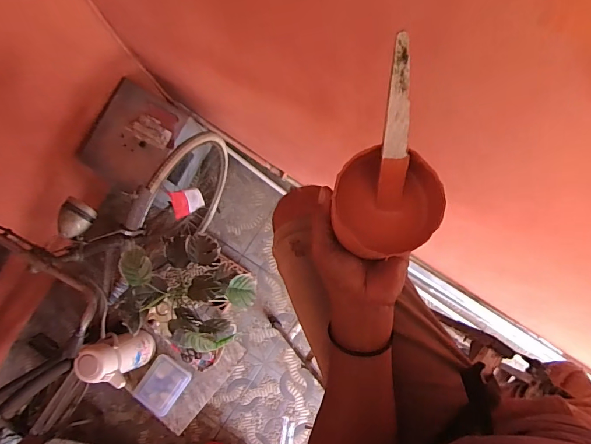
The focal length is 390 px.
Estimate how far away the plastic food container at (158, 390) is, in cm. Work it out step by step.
Endpoints: (178, 362), (146, 408)
Real size ≈ 24.4 cm
Size in pixels = √((178 - 146)² + (408 - 362)²) = 56 px
Depth = focal length · real size / size in pixels = 390 · 24.4 / 56 = 169.9 cm
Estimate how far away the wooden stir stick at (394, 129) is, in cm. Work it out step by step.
Endpoints: (406, 31), (389, 206)
Real size ≈ 13.1 cm
Size in pixels = √((406 - 389)² + (206 - 31)²) = 176 px
Depth = focal length · real size / size in pixels = 390 · 13.1 / 176 = 29.0 cm
